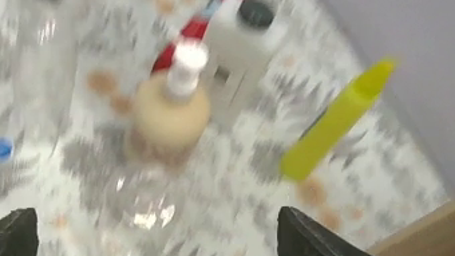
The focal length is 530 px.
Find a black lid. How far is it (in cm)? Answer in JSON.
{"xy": [254, 12], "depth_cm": 49.4}
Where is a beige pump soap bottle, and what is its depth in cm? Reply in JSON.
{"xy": [170, 114], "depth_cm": 49.1}
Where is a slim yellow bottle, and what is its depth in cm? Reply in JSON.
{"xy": [361, 93], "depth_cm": 48.9}
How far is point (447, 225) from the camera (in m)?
0.461
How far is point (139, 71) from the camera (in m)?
0.645
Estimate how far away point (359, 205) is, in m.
0.618
